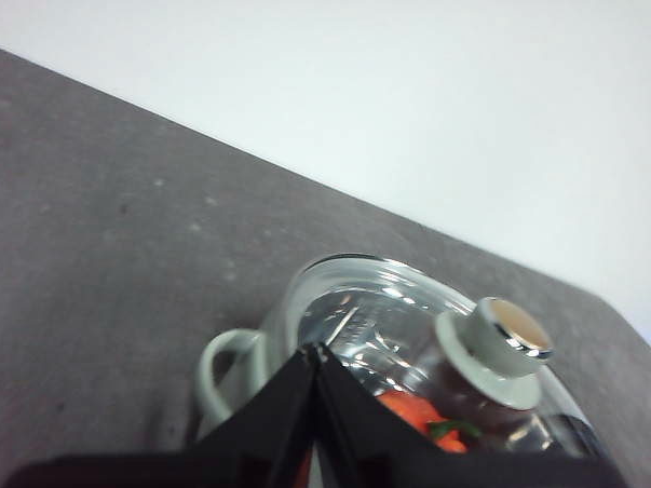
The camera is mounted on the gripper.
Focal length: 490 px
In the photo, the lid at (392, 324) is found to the right of the gripper.
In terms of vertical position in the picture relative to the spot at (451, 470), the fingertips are further up.
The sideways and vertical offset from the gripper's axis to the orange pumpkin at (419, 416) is 7 cm to the right and 15 cm down.
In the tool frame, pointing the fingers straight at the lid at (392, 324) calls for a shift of 6 cm to the right and 11 cm down.
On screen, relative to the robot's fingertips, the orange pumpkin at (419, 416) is lower.
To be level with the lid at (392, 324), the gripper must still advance 22 cm.
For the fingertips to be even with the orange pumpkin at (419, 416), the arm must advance 17 cm.
